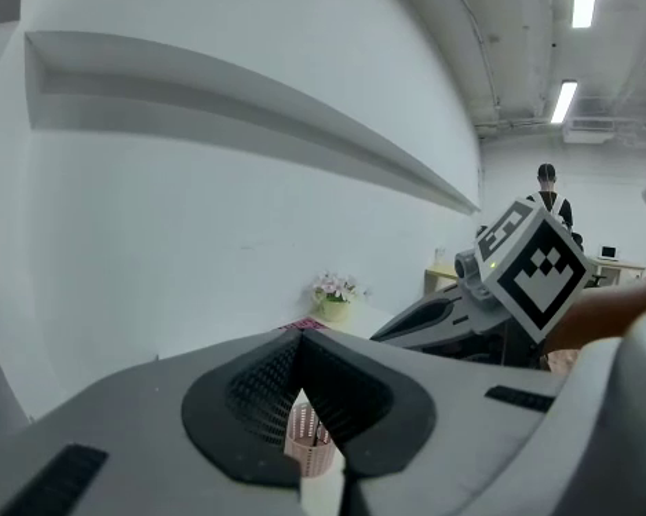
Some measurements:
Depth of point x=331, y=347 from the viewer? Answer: 3.7 inches
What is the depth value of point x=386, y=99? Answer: 28.1 inches
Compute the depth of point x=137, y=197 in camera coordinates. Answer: 13.9 inches
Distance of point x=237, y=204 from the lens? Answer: 21.2 inches
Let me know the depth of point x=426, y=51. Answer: 44.2 inches
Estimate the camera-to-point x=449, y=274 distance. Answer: 62.7 inches
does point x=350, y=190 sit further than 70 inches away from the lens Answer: No
